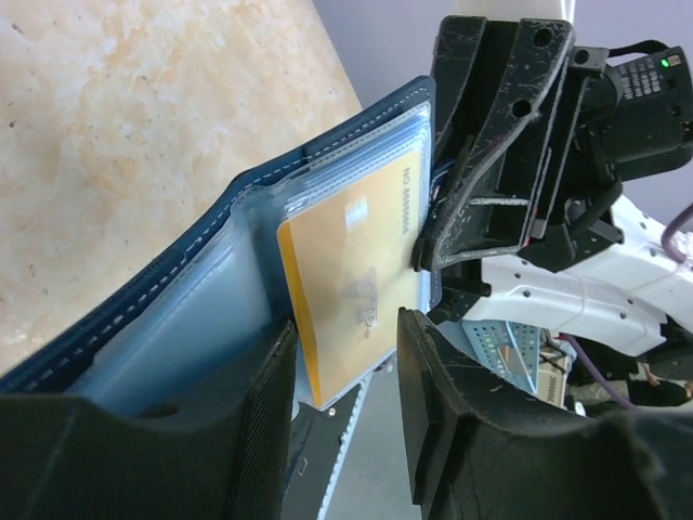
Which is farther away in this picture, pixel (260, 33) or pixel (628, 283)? pixel (260, 33)
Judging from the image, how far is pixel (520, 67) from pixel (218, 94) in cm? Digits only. 28.9
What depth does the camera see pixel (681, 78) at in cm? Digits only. 24.4
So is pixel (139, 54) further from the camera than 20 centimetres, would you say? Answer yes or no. Yes.
